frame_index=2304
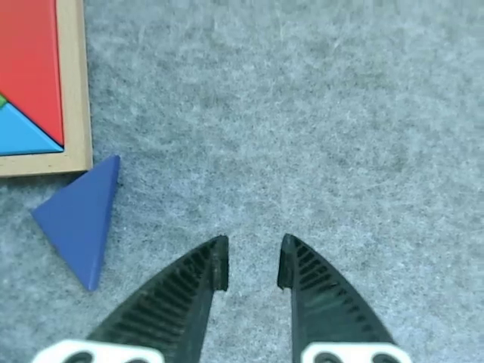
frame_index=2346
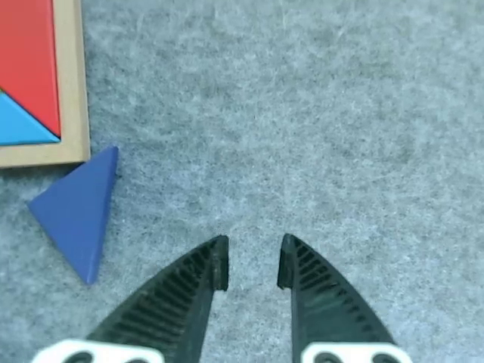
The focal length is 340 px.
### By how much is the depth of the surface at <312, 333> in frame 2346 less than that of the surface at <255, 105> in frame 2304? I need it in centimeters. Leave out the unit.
9.4

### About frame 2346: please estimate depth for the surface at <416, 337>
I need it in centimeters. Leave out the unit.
17.0

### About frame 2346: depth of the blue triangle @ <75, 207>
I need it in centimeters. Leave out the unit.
15.4

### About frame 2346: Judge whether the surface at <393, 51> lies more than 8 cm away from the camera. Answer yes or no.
Yes.

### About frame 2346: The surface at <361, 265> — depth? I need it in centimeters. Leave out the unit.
17.0

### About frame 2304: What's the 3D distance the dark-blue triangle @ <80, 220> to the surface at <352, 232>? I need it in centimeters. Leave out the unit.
13.2

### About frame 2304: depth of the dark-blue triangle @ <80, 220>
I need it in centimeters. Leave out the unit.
15.8

